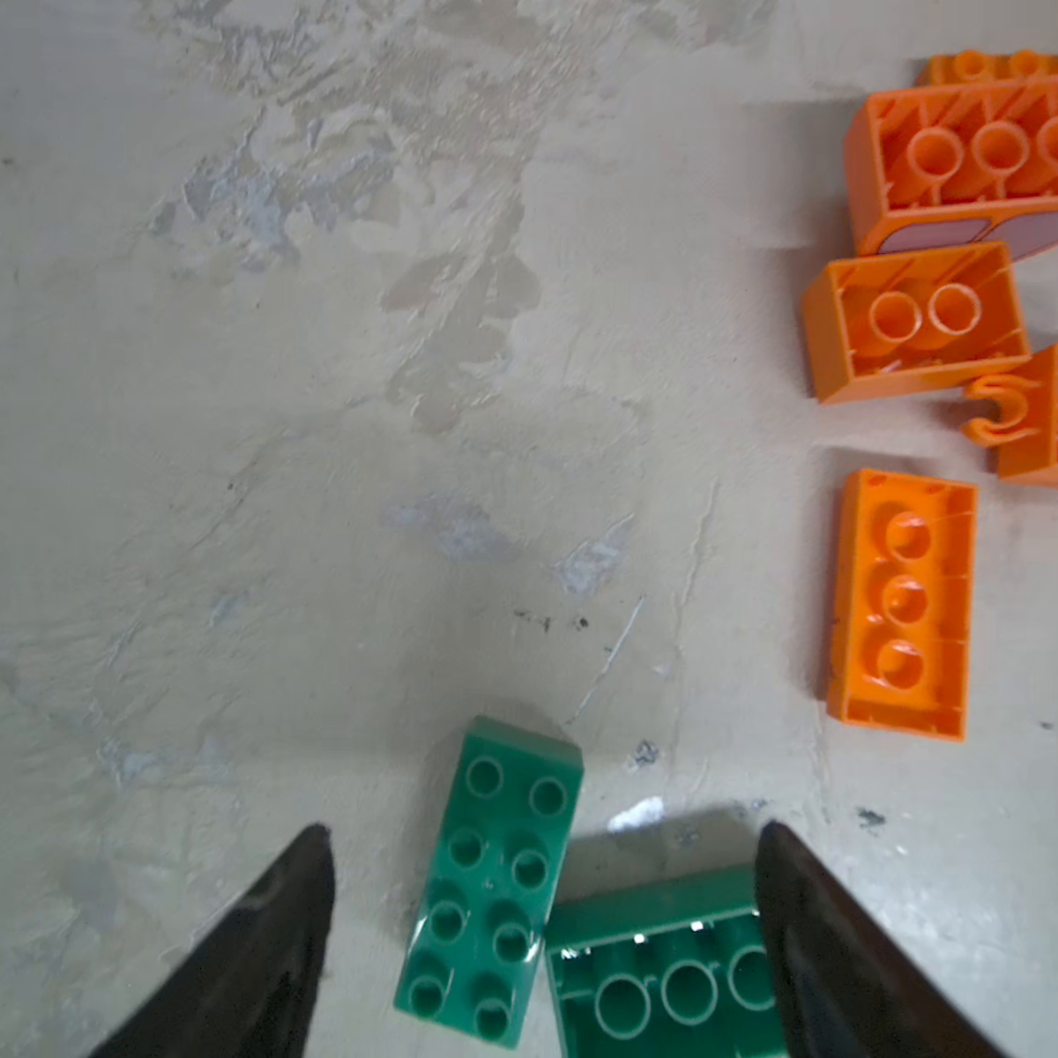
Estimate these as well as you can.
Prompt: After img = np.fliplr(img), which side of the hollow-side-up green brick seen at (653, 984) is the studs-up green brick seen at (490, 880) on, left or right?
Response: Right

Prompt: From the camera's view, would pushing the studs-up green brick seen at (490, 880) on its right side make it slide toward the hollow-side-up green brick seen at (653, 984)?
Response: No

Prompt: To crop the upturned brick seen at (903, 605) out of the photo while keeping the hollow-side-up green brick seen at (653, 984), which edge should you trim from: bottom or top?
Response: Top

